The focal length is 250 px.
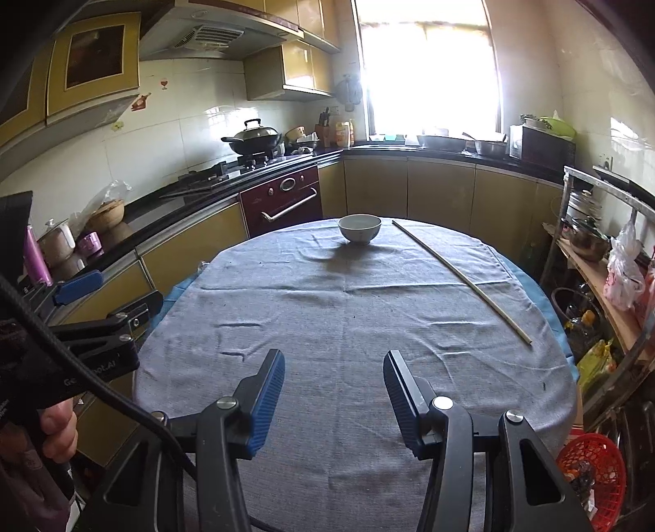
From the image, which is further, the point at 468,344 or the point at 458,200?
the point at 458,200

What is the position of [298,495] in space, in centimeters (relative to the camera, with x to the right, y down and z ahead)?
(-3.5, 22.2, 20.1)

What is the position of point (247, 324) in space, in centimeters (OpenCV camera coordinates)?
(-15.3, 6.5, 43.7)

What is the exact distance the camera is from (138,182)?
2.805 ft

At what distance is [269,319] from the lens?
0.45 m

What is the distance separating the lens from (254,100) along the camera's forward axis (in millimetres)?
1344

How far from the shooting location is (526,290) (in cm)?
43.4

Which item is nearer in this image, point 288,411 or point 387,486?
point 387,486

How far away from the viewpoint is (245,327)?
1.414 ft

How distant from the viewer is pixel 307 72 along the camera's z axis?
1.31 meters

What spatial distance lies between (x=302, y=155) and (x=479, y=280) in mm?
1147

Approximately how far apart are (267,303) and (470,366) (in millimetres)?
378

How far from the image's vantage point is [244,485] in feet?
0.69

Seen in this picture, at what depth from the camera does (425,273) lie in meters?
0.52

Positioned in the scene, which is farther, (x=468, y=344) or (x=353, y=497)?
(x=468, y=344)

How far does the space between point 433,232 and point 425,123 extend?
5.235 feet

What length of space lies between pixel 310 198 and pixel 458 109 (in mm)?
1511

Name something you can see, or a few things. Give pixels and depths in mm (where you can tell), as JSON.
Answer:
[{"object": "long thin stick", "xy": [463, 276], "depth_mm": 491}, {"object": "lidded wok", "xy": [252, 139], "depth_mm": 1085}, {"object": "round table", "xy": [351, 322], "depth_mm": 422}, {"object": "white bowl", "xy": [358, 227]}]
